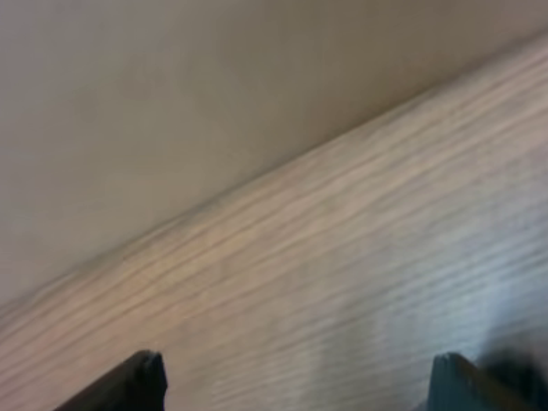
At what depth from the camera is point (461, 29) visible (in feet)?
0.513

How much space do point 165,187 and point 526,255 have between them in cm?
14.5

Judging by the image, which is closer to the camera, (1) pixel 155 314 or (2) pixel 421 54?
(2) pixel 421 54

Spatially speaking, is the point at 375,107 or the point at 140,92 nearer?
the point at 140,92

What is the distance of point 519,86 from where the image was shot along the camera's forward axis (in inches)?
6.59

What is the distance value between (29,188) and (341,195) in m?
0.125

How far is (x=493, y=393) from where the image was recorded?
6.9 centimetres

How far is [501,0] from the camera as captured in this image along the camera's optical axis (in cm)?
14.8

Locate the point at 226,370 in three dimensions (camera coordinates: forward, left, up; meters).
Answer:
(0.191, 0.020, -0.070)

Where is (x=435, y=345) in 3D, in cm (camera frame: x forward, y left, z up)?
(15.3, -5.6, -4.9)

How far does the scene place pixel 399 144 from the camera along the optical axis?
7.26 inches

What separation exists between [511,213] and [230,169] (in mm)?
114

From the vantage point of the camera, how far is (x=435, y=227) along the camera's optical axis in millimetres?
166

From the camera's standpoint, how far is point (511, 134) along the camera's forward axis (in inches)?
6.41

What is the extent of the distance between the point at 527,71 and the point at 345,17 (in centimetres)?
7.9

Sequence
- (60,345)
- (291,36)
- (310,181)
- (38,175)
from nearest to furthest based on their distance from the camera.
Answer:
(291,36), (38,175), (310,181), (60,345)

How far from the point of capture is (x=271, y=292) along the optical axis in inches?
7.56

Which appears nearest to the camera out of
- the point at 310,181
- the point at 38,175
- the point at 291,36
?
the point at 291,36

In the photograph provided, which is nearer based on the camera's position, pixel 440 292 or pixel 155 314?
pixel 440 292

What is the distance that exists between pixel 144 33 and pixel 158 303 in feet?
0.437

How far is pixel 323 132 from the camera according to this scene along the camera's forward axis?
0.191m

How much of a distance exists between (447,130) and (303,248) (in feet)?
0.249

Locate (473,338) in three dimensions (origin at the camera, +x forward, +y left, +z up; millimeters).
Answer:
(147, -67, -45)
